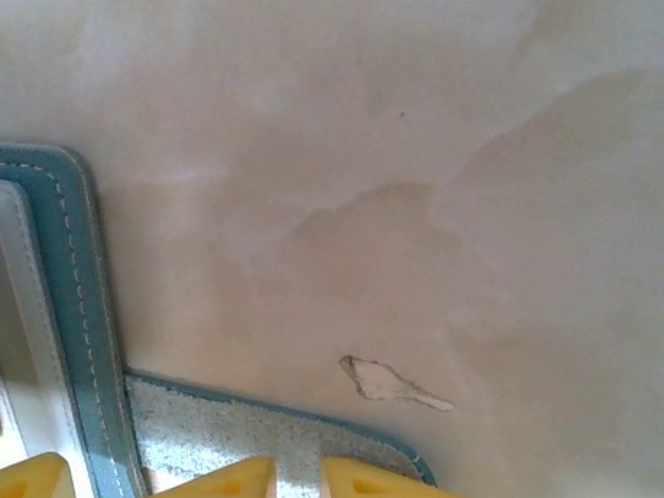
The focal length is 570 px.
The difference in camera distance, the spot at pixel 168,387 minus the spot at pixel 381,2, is 0.03 meters.
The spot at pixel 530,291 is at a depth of 0.07 meters.
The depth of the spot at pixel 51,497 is 0.08 meters.
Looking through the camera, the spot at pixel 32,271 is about 0.09 meters away.
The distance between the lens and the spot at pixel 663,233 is 0.06 meters.
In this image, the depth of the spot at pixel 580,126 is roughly 0.06 meters.
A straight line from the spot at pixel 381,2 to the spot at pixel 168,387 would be 0.07 meters long.
